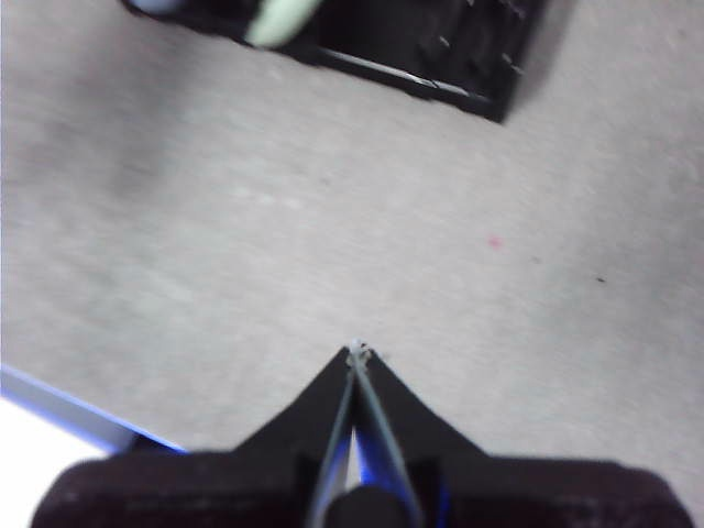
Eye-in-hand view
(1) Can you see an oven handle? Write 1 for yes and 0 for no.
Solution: 0
(2) Compute the depth of the rack at (x=441, y=48) in camera coordinates. A rough figure will do. Answer "missing" if you can't see it.
Solution: 44 centimetres.
(3) Give me the depth of the spot at (x=452, y=175). A rough figure will do.
Solution: 44 centimetres.
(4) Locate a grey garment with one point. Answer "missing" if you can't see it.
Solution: missing
(5) Depth of the spot at (x=216, y=331) from the viewer? A rough figure will do.
Solution: 42 centimetres.
